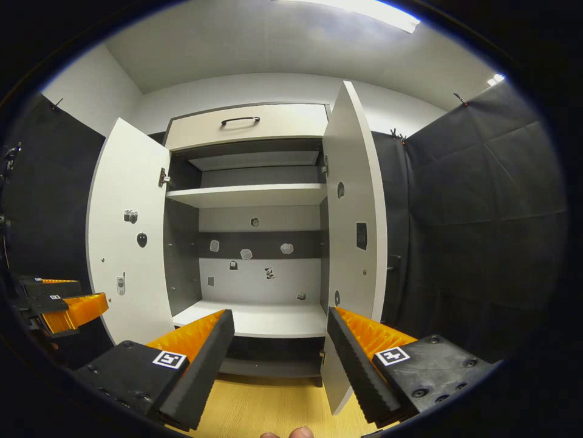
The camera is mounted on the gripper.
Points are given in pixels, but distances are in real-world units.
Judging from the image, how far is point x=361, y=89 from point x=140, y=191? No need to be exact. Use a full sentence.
In the real scene, point x=361, y=89 and point x=140, y=191 are separated by 197 cm, point to point.
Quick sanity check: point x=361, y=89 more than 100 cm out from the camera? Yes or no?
yes
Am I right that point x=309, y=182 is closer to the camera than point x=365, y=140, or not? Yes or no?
no
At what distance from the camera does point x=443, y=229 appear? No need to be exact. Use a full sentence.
Relative to the camera, point x=443, y=229 sits at a depth of 85 cm.
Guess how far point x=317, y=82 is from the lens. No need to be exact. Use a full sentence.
The range from the camera to point x=317, y=82 is 135 cm.
